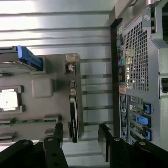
Tell me how far into the scene the gpu at (x=72, y=105) sits, measured from the camera.
26.3 centimeters
How far from the grey holder at (x=43, y=87) is the gpu at (x=72, y=105)?
8.7 centimeters
From this vantage point, how far off is the grey holder at (x=43, y=87)?
19.3 centimeters
Is the point at (x=156, y=28) in excess of 50 centimeters from the lens? (Y/N)
N
Is the point at (x=146, y=6) at a shallower depth than the point at (x=42, y=56)? (Y/N)
Y
What distance separates the point at (x=26, y=161) from the camera?
8.7 centimeters
